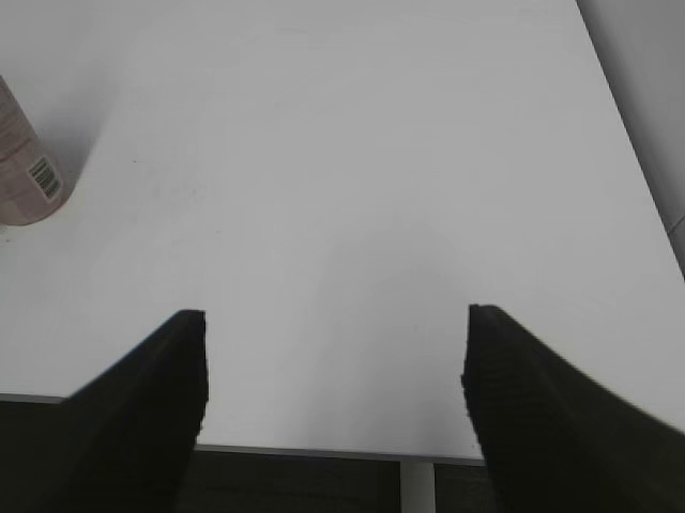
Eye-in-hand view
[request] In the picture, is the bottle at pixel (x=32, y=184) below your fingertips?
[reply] No.
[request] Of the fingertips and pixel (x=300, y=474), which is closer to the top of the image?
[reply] The fingertips.
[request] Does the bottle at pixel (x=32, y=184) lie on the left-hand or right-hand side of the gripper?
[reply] Left.
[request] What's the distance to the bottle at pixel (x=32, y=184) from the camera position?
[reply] About 39.8 centimetres.
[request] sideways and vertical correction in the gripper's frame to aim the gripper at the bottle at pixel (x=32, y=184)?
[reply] Left: 22.6 centimetres, down: 5.5 centimetres.
